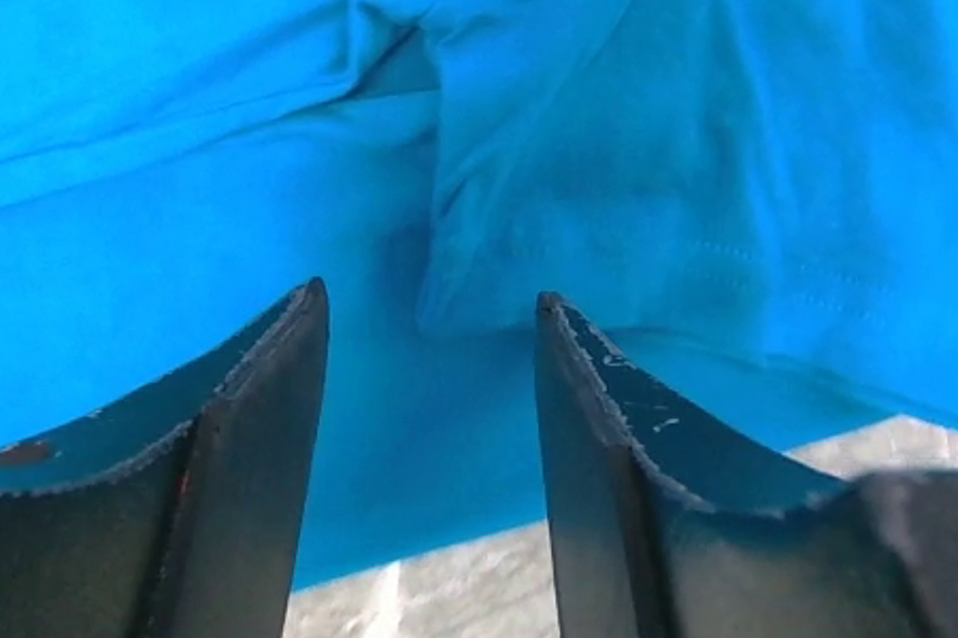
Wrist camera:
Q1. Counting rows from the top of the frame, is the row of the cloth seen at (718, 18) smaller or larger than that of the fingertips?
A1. Smaller.

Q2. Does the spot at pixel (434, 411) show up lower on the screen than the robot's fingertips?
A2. Yes.

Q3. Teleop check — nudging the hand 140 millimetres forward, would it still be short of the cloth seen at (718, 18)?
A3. No.

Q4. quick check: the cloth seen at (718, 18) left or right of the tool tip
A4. right

